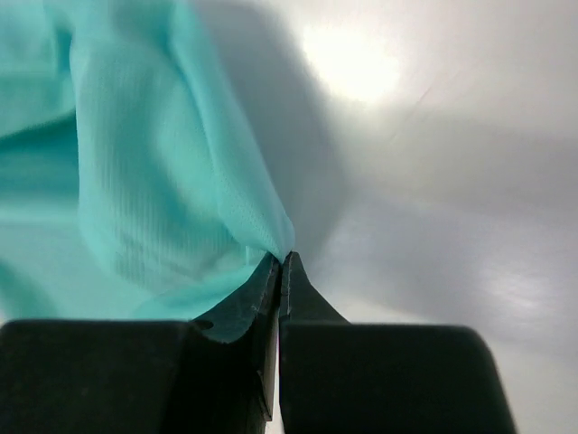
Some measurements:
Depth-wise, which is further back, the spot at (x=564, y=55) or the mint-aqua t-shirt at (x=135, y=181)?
the mint-aqua t-shirt at (x=135, y=181)

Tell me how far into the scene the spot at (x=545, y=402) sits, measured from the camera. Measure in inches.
7.4 in

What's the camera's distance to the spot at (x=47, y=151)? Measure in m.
0.214 m

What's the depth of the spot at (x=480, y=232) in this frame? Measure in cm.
16.9 cm

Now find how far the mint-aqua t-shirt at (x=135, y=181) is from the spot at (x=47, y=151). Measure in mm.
94 mm

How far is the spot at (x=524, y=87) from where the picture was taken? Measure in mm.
142 mm

